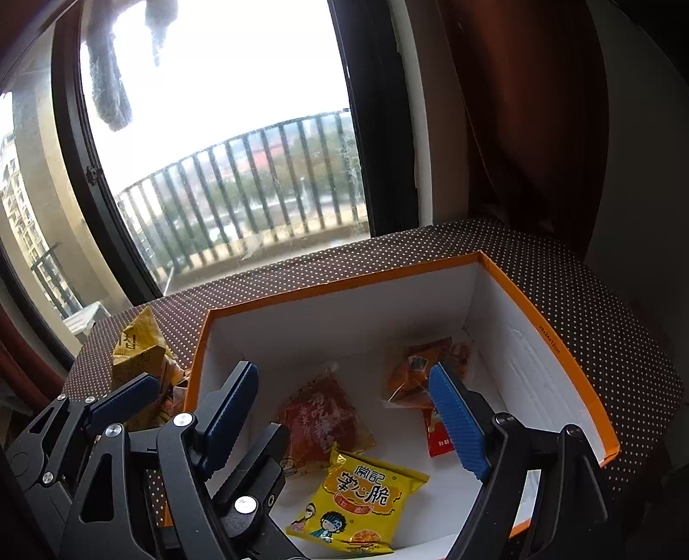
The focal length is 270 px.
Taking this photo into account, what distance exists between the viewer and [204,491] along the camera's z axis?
0.047 m

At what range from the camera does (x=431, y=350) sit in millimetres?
250

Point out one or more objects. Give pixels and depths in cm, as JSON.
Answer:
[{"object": "small red pack", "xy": [437, 435], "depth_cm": 20.5}, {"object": "yellow pack", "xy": [362, 500], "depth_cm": 16.0}, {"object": "box", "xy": [346, 284], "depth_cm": 24.3}, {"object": "orange pack", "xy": [414, 366], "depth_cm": 23.5}]

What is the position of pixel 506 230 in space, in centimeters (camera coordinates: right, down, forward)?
(32.9, -13.5, 45.5)

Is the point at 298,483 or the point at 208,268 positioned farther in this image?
the point at 208,268

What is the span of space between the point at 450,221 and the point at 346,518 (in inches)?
23.47

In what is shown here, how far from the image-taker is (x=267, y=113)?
1.588 ft

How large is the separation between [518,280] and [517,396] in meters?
0.224

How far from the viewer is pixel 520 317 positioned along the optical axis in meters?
0.191

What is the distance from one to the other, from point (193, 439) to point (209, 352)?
0.174 metres

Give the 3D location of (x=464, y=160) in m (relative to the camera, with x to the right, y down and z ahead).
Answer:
(0.258, -0.294, 0.472)

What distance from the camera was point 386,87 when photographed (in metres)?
0.426

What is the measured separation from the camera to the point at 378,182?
23.48 inches

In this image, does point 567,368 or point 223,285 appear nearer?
point 567,368

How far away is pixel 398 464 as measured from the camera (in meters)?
0.201

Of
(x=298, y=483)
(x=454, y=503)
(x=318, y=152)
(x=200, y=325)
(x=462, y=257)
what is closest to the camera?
(x=454, y=503)

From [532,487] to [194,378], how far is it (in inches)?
12.38

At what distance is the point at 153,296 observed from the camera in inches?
26.13
